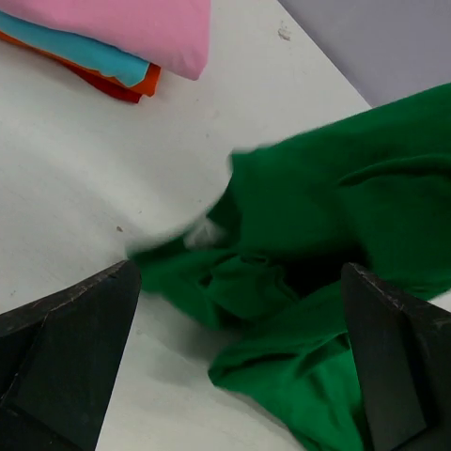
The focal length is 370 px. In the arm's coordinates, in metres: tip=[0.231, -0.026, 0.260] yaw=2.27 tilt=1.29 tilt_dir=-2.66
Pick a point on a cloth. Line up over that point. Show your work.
Cloth: pixel (165, 32)
Where the gripper would land: (89, 317)
Offset right in the picture ~ 0.012 m
Offset up in the picture ~ 0.269 m
Picture right, in the arm's axes = (cos(yaw), sin(yaw)) = (cos(2.27), sin(2.27)) = (-0.644, 0.765)
Picture up, in the arm's axes = (-sin(yaw), cos(yaw)) = (-0.765, -0.644)
Move = offset right * picture right + offset up * picture up = 0.012 * (-0.644, 0.765) + 0.269 * (-0.765, -0.644) = (-0.214, -0.164) m
New position = tip + move = (0.231, -0.026) + (-0.214, -0.164) = (0.017, -0.190) m
Length of the move = sqrt((-0.214)**2 + (-0.164)**2) = 0.270 m
Lined up to begin with (within 0.02 m)? 0.270 >= 0.02, so no
